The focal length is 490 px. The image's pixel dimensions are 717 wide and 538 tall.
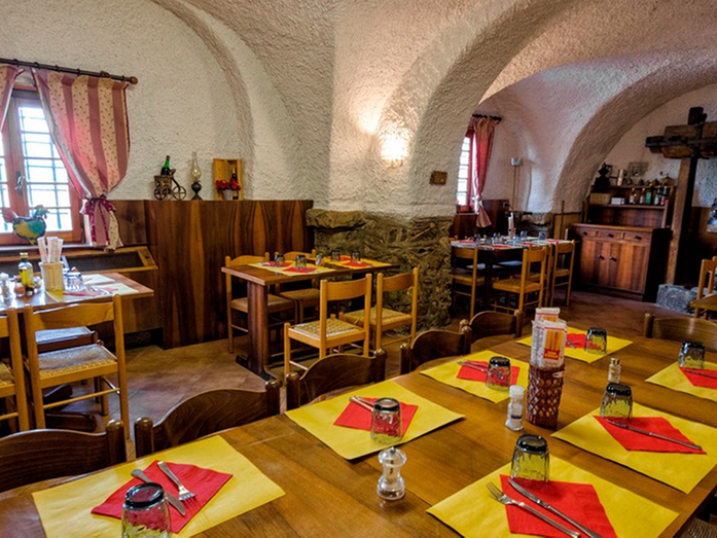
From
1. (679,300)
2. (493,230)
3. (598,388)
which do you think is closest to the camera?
(598,388)

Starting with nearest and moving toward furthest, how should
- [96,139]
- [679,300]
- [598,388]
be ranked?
[598,388], [96,139], [679,300]

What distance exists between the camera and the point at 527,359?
1.85 metres

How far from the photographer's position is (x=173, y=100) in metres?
4.30

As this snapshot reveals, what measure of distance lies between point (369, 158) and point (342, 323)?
1885 millimetres

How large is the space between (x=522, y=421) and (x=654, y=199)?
21.1ft

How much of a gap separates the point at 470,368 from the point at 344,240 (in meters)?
3.30

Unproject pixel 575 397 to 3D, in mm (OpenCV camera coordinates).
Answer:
(681, 403, 1501)

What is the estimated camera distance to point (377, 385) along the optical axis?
158 cm

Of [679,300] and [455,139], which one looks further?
[679,300]

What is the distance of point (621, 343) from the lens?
6.81 ft

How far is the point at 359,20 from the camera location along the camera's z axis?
3.97 meters

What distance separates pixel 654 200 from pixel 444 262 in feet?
12.2

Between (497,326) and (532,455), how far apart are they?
1.30 metres

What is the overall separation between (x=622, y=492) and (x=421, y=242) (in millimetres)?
3582

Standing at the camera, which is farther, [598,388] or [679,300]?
[679,300]

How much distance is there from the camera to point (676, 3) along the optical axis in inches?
147

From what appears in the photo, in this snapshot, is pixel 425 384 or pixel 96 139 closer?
pixel 425 384

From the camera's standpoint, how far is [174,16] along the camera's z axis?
418cm

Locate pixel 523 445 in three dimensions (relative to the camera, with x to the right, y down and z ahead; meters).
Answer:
(0.36, 0.39, 1.06)

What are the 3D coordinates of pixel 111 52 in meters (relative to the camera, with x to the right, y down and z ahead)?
(-1.97, -1.73, 3.97)

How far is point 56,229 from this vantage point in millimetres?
4069

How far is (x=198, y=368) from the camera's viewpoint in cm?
377
